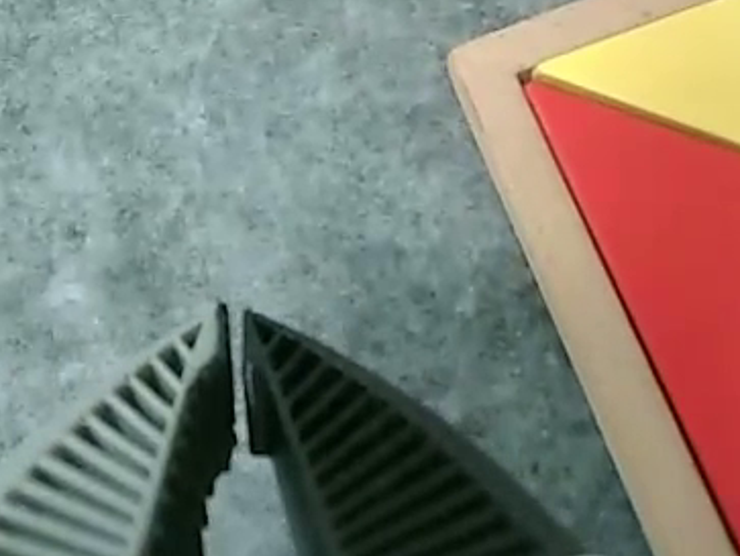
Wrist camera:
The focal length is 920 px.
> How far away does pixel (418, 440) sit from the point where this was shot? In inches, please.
3.8 inches
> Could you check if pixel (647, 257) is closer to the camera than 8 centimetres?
no
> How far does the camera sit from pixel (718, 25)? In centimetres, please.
16.6 centimetres
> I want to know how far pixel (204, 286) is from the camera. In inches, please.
6.9 inches
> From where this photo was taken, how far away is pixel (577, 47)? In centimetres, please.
16.9 centimetres
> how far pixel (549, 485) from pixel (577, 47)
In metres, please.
0.078 metres
